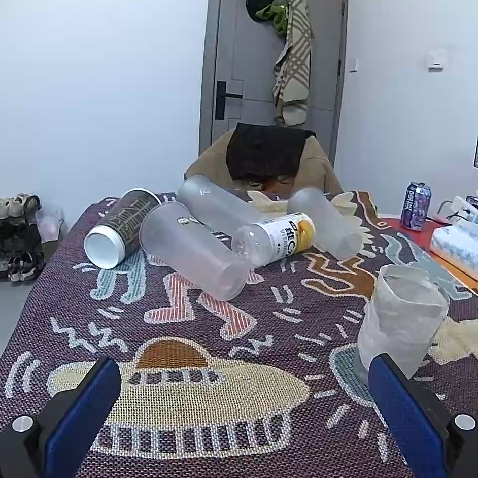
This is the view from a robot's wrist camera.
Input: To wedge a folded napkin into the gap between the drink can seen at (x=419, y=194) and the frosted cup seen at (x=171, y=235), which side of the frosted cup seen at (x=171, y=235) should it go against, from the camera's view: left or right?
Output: right
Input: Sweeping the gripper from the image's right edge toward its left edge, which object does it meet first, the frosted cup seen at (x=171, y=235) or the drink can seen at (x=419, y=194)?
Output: the drink can
